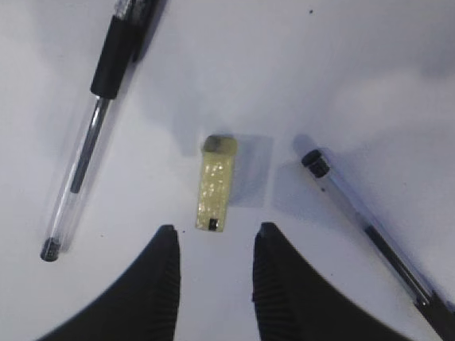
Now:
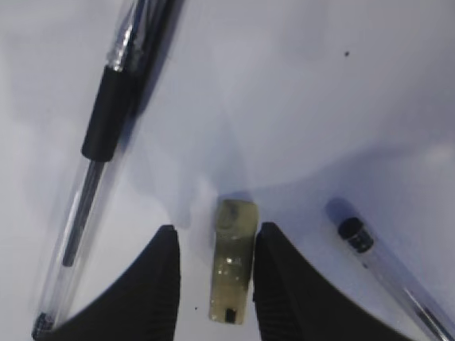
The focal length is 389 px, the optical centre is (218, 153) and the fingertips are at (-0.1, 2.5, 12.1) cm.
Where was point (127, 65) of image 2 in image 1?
[131, 15]
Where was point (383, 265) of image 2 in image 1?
[337, 189]
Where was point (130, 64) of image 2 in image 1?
[134, 15]
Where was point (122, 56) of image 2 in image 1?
[127, 7]
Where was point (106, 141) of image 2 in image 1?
[112, 82]
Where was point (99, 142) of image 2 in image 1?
[106, 82]
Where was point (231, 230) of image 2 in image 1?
[214, 153]
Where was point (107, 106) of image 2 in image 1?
[114, 50]
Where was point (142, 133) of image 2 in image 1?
[142, 75]
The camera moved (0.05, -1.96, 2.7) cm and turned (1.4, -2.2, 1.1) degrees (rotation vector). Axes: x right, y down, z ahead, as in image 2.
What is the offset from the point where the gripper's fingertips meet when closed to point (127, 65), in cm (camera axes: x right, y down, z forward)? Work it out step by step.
Same point in image 1: (131, 15)
Lens distortion: small
Corrected for the turn = (131, 15) rotated by (-1.4, 2.2, -1.1) degrees = (145, 28)
Shift in y = 28 - 65 = -37 px
Pixels from centre = 28 - 153 = -125 px
Depth = (focal length * move down - pixels from centre * move ahead) / shift = (389 * (-1.96) - (-125) * 2.7) / (-37) = (-762.44 - (-337.5)) / (-37) = -424.94 / (-37) = 11.5 cm
Right of the camera = (x - centre x) * depth / focal length = (127 - 218) * 11.5 / 389 = -2.7 cm
Down from the camera = (y - centre y) * depth / focal length = (65 - 153) * 11.5 / 389 = -2.6 cm
Offset = (right, down, depth) - fingertips = (-2.7, -2.6, 11.5) - (-0.1, 2.5, 12.1) = (-2.6, -5.1, -0.6) cm
Would closing now pinch that exact spot? no
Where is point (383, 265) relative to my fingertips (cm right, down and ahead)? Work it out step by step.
Same point in image 1: (337, 189)
Lens distortion: small
Corrected for the turn = (337, 189) rotated by (-1.4, 2.2, -1.1) degrees = (355, 197)
Shift in y = 197 - 265 = -68 px
Pixels from centre = 197 - 153 = 44 px
Depth = (focal length * move down - pixels from centre * move ahead) / shift = (389 * (-1.96) - 44 * 2.7) / (-68) = (-762.44 - 118.8) / (-68) = -881.24 / (-68) = 13.0 cm
Right of the camera = (x - centre x) * depth / focal length = (383 - 218) * 13.0 / 389 = 5.5 cm
Down from the camera = (y - centre y) * depth / focal length = (265 - 153) * 13.0 / 389 = 3.7 cm
Offset = (right, down, depth) - fingertips = (5.5, 3.7, 13.0) - (-0.1, 2.5, 12.1) = (5.6, 1.2, 0.9) cm
Would closing now pinch that exact spot? no
